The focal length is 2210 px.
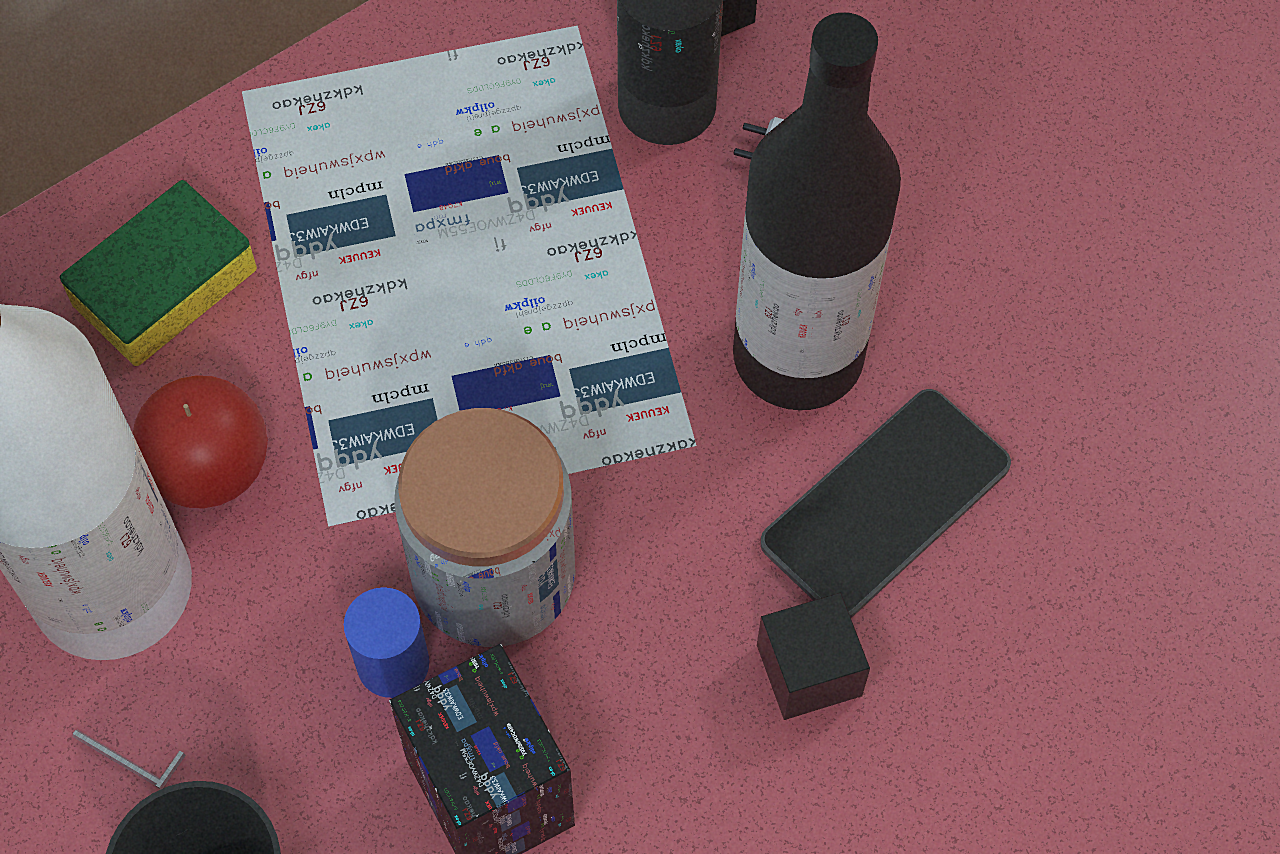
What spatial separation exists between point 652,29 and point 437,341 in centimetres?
21.6

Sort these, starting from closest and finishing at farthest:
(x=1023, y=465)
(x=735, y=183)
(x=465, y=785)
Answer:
(x=465, y=785), (x=1023, y=465), (x=735, y=183)

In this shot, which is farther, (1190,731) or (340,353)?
(340,353)

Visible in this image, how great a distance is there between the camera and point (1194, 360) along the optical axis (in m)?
1.27

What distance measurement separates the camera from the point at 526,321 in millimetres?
1281

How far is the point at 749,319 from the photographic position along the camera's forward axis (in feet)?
3.93

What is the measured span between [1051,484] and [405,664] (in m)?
0.37

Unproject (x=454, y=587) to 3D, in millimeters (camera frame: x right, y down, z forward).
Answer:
(-94, 81, 1116)

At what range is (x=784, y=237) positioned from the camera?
109.8cm

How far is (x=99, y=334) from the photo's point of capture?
1276 millimetres

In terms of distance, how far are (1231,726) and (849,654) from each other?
0.21 m

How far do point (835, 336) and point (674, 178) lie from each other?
7.61 inches

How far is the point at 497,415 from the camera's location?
3.664 feet

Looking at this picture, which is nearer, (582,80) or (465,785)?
(465,785)

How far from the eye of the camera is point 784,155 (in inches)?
42.26

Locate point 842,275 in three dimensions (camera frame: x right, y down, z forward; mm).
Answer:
(103, -77, 1122)

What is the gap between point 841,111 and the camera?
1.03 metres
